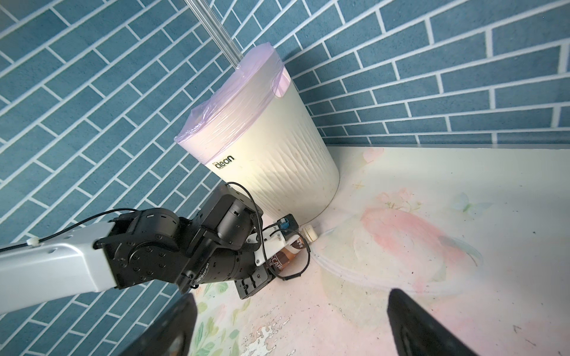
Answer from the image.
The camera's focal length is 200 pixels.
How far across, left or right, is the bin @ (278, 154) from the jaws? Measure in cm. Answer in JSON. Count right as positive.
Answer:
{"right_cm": -1.8}
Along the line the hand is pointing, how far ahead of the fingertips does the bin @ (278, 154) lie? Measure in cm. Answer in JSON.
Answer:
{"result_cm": 30.0}
